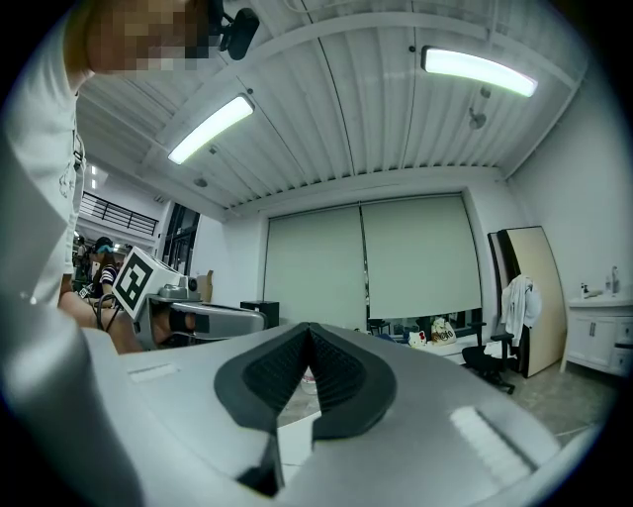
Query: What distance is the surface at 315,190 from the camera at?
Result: About 8.5ft.
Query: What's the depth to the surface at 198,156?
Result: Somewhere near 5.5ft.
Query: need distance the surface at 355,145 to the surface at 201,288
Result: 14.0ft or so.
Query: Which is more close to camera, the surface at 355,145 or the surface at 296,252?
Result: It's the surface at 355,145.
